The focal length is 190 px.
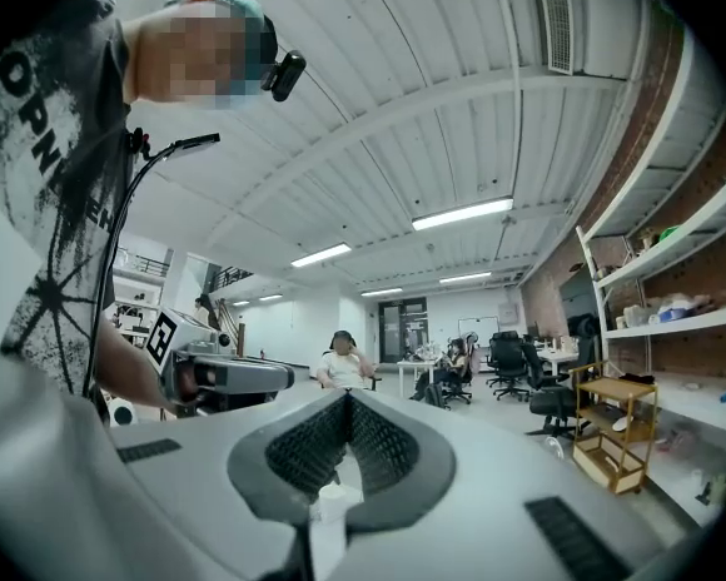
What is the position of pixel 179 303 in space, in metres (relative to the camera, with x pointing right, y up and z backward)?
(-5.048, -0.319, -3.878)

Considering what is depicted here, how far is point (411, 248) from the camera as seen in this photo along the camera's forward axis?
3733 millimetres

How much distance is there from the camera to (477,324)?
4845 mm

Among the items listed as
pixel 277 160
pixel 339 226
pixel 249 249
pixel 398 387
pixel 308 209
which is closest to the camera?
pixel 277 160

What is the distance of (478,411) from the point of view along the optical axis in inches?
92.37

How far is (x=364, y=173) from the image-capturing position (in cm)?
197.2

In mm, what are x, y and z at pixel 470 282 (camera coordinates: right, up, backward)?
(2984, 242, -4918)

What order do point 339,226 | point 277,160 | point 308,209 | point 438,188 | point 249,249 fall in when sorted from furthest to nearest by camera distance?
1. point 249,249
2. point 339,226
3. point 308,209
4. point 438,188
5. point 277,160

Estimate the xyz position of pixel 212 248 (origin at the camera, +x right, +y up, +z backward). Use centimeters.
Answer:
(-301.0, 87.6, -310.4)

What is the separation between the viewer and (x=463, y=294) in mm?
5141

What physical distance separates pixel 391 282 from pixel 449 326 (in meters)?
2.107

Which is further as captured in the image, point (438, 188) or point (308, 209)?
point (308, 209)

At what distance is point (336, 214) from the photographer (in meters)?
2.686

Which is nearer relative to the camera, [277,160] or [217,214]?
[277,160]

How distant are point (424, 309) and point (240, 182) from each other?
5.131m

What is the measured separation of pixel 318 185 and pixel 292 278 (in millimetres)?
3112

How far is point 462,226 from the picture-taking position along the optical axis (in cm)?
272.7

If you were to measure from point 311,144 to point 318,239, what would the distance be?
1871 mm

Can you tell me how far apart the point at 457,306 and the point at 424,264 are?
5.659ft

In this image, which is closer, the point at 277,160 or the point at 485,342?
the point at 277,160

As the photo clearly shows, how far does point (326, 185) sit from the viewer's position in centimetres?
213.5

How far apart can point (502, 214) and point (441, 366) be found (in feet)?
9.181

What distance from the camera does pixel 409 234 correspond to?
3.163 m
